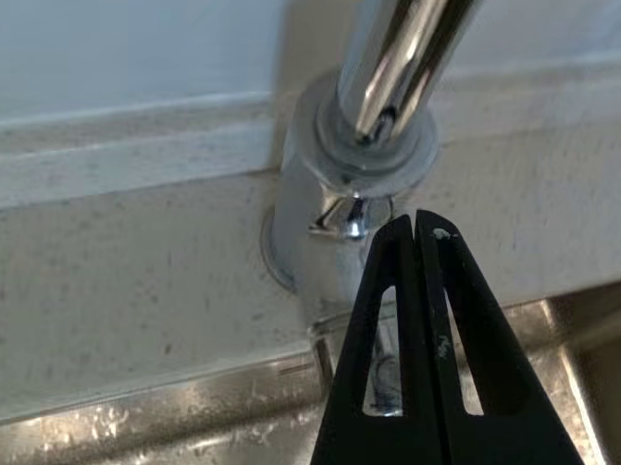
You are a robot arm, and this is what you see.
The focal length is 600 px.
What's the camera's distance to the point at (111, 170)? I'd estimate 29.6 centimetres.
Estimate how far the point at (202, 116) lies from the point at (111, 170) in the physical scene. Estimated: 5.6 centimetres.
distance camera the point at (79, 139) The depth is 27.1 centimetres.
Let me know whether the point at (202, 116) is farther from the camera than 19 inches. No.
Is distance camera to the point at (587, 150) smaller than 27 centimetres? No.
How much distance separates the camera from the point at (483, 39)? 28.9 centimetres or so.
